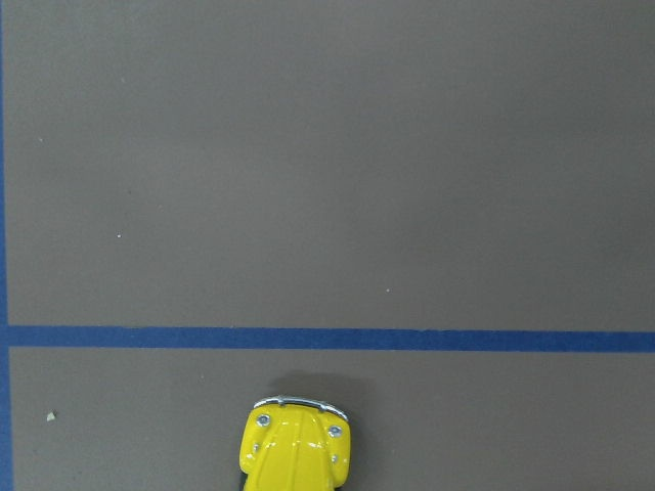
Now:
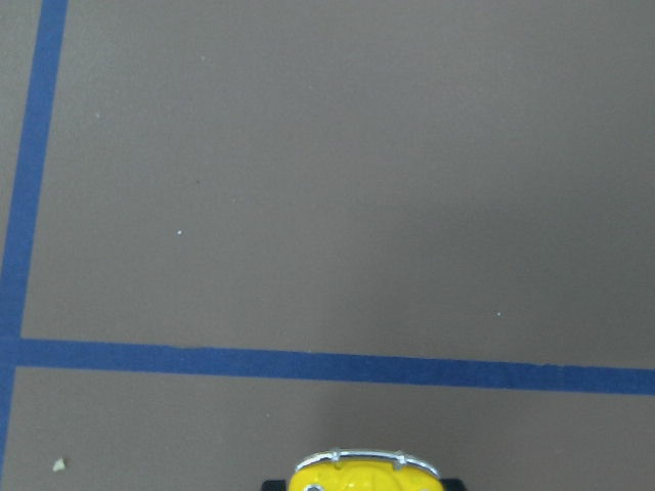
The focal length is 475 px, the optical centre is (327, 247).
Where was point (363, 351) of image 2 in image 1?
[275, 325]
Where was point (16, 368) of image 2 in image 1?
[9, 348]
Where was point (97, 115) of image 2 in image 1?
[41, 140]
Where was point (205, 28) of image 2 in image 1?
[122, 51]
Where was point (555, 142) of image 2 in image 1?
[443, 136]
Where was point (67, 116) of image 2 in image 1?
[16, 142]
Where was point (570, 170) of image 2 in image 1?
[456, 161]
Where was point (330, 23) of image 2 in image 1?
[233, 36]
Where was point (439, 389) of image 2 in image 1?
[338, 352]
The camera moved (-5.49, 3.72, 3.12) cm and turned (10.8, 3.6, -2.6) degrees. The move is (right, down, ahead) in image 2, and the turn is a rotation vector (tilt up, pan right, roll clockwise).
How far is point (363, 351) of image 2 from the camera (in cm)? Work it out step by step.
Match in image 1: (275, 325)
Lens distortion: small
With the camera's turn undone = (275, 325) rotated by (-10.8, -3.6, 2.6) degrees = (235, 419)
Shift in x = 235 - 363 = -128 px
Pixels from centre = 235 - 327 = -92 px
Depth = (focal length * move right - pixels from centre * move ahead) / shift = (475 * (-5.49) - (-92) * 3.12) / (-128) = (-2607.75 - (-287.04)) / (-128) = -2320.71 / (-128) = 18.1 cm
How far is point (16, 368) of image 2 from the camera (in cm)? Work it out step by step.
Match in image 1: (9, 348)
Lens distortion: small
With the camera's turn undone = (9, 348) rotated by (-10.8, -3.6, 2.6) degrees = (-64, 437)
Shift in x = -64 - 16 = -80 px
Pixels from centre = -64 - 327 = -391 px
Depth = (focal length * move right - pixels from centre * move ahead) / shift = (475 * (-5.49) - (-391) * 3.12) / (-80) = (-2607.75 - (-1219.92)) / (-80) = -1387.83 / (-80) = 17.3 cm
